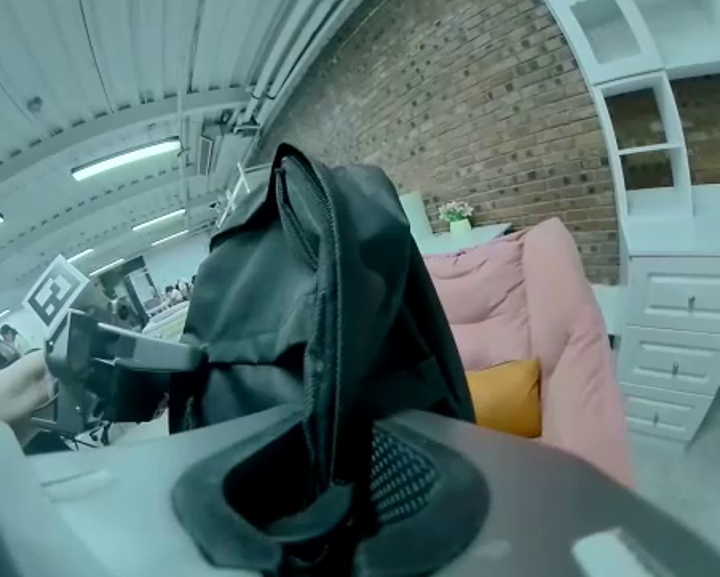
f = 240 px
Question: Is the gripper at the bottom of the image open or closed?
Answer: The gripper appears to be closed on part of the dark bag.

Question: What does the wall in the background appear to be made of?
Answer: The wall appears to be made of brick.

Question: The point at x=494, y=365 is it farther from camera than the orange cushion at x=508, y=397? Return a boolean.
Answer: true

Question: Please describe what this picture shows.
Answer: The picture shows a wide-angle indoor view of a dark backpack in front of the camera, with a pink padded seat, a yellow-orange cushion, white drawers and shelving, and a brick wall beyond it.

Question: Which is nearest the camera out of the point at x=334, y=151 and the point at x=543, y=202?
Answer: point at x=543, y=202

